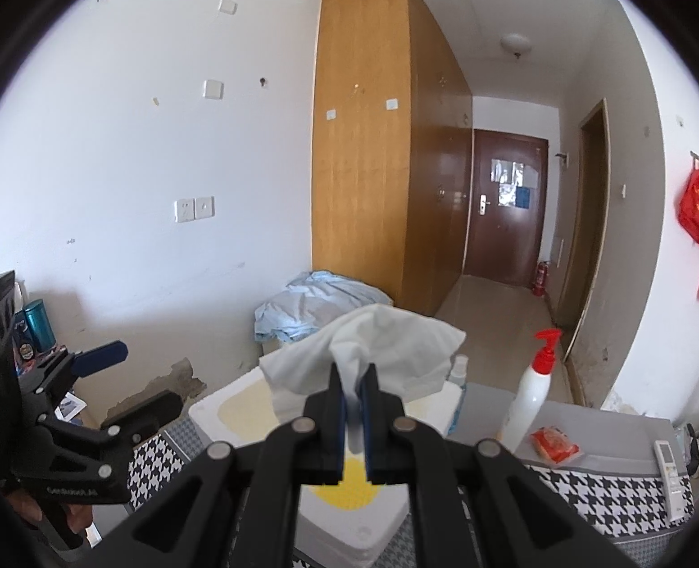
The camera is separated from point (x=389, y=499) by 12 centimeters.
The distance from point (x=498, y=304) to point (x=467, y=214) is 132 centimeters.
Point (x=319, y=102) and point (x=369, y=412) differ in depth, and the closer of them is point (x=369, y=412).
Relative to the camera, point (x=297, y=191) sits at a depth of 144 centimeters.
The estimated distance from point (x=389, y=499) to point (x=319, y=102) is 169 centimeters.
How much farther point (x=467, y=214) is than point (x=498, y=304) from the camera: 67 centimeters.
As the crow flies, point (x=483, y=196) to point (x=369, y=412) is 374 centimeters.
